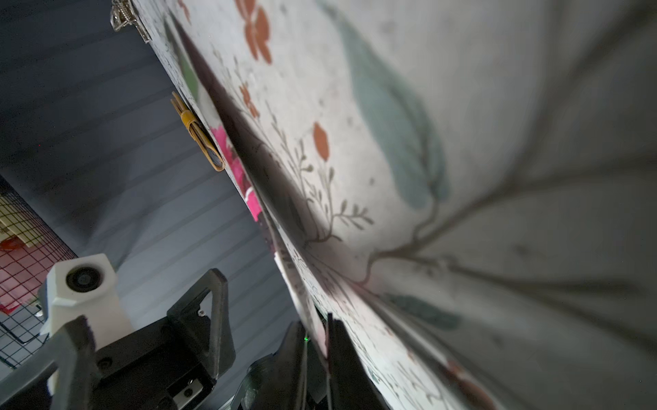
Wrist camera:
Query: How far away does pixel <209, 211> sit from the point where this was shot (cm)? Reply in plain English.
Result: Pixel <209, 211> sits 53.1 cm from the camera.
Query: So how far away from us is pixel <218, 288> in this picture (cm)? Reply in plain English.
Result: Looking through the camera, pixel <218, 288> is about 17.1 cm away.
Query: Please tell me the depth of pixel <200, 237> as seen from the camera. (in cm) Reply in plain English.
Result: Seen from the camera, pixel <200, 237> lies at a depth of 53.2 cm.
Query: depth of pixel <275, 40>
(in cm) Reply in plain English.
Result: Looking through the camera, pixel <275, 40> is about 4.7 cm away.
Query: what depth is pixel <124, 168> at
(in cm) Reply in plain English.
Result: The depth at pixel <124, 168> is 45.3 cm.
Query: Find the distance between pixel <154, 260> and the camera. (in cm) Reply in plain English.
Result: The camera sees pixel <154, 260> at a depth of 49.9 cm.
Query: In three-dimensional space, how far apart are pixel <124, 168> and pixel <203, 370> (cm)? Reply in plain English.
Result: Pixel <124, 168> and pixel <203, 370> are 43.4 cm apart.
